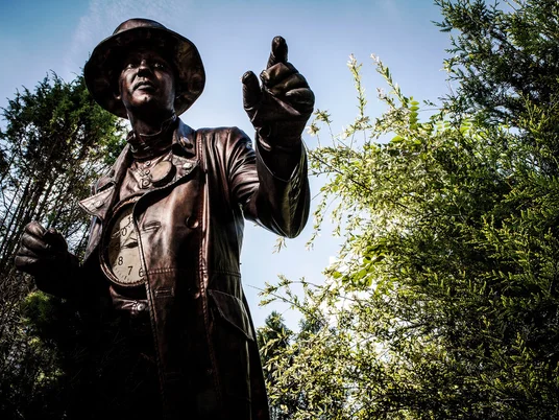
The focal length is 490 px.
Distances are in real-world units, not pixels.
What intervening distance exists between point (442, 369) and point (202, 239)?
293cm

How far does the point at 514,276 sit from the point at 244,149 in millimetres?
2164

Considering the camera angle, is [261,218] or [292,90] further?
[261,218]

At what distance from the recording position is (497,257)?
3655mm

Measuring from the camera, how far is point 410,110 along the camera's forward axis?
18.3ft

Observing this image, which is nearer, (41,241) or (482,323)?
(41,241)

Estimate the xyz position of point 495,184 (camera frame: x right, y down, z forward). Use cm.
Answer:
(179, -21, 404)

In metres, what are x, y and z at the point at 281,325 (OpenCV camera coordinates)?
(0.02, 1.43, 6.02)

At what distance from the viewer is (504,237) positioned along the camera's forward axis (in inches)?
143

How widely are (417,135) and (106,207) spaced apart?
12.8 ft

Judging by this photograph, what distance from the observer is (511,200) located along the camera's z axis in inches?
130

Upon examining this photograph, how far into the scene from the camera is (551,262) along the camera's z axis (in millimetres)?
3172

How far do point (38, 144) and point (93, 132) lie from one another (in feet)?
4.22

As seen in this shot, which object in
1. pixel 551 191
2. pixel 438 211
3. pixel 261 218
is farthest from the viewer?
pixel 438 211

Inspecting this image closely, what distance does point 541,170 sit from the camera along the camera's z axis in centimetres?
369

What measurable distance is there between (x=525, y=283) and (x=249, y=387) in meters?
2.41

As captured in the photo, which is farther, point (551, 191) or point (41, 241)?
point (551, 191)

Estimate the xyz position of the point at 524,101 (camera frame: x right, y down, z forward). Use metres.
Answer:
(2.24, -0.99, 4.46)

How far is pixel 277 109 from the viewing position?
157 cm

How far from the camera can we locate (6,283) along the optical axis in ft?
26.3

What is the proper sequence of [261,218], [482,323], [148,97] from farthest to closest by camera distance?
[482,323] > [148,97] > [261,218]

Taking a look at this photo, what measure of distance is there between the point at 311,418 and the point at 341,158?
2.93m

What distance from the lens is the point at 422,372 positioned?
4.08m
